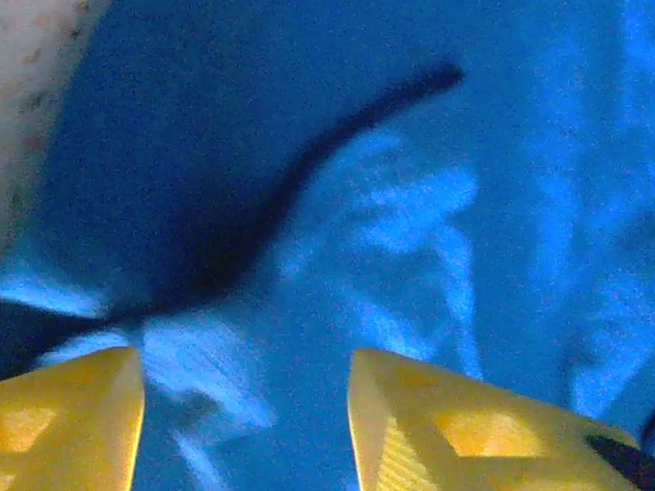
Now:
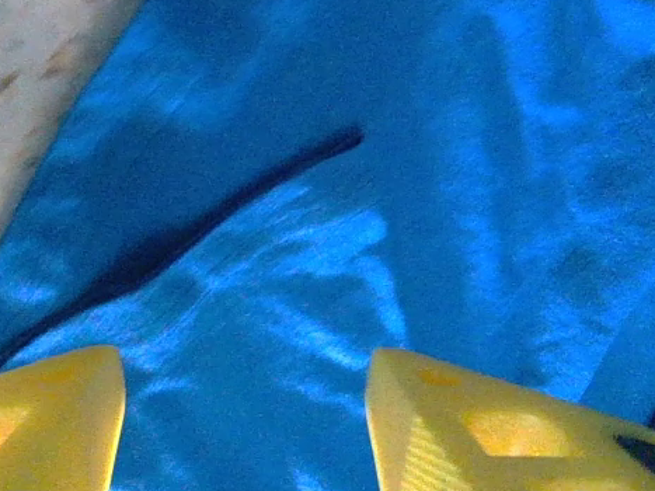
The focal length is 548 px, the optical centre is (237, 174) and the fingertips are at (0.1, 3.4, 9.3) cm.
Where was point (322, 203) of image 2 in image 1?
[408, 158]
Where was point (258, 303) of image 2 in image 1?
[323, 285]
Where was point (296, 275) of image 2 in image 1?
[368, 249]
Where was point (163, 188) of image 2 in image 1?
[226, 137]
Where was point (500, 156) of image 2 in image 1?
[589, 106]
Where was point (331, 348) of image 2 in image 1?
[394, 337]
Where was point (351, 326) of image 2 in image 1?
[417, 310]
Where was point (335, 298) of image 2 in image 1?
[407, 276]
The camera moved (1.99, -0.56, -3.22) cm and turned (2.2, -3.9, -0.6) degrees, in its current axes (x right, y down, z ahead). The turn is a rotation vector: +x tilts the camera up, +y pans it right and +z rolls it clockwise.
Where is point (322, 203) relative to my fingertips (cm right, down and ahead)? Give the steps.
Same point in image 1: (408, 158)
Lens distortion: small
Corrected for the turn = (408, 158) rotated by (-2.2, 3.9, 0.6) degrees = (450, 181)
Parallax in x = 450 - 322 = 128 px
Pixels from centre = 450 - 237 = 213 px
Depth = (focal length * move right - pixels from centre * move ahead) / parallax = (548 * 1.99 - 213 * (-3.22)) / 128 = (1090.52 - (-685.86)) / 128 = 1776.38 / 128 = 13.9 cm
Right of the camera = (x - centre x) * depth / focal length = (322 - 237) * 13.9 / 548 = 2.2 cm
Down from the camera = (y - centre y) * depth / focal length = (203 - 174) * 13.9 / 548 = 0.7 cm
From the fingertips = (right, down, depth) - fingertips = (2.2, 0.7, 13.9) - (0.1, 3.4, 9.3) = (2.1, -2.7, 4.6) cm
Would the fingertips close on that exact spot? no
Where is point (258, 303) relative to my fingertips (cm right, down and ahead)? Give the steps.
Same point in image 1: (323, 285)
Lens distortion: small
Corrected for the turn = (323, 285) rotated by (-2.2, 3.9, 0.6) degrees = (361, 310)
Parallax in x = 361 - 258 = 103 px
Pixels from centre = 361 - 237 = 124 px
Depth = (focal length * move right - pixels from centre * move ahead) / parallax = (548 * 1.99 - 124 * (-3.22)) / 103 = (1090.52 - (-399.28)) / 103 = 1489.8 / 103 = 14.5 cm
Right of the camera = (x - centre x) * depth / focal length = (258 - 237) * 14.5 / 548 = 0.6 cm
Down from the camera = (y - centre y) * depth / focal length = (303 - 174) * 14.5 / 548 = 3.4 cm
From the fingertips = (right, down, depth) - fingertips = (0.6, 3.4, 14.5) - (0.1, 3.4, 9.3) = (0.5, 0.0, 5.2) cm
Would the fingertips close on that exact spot? no
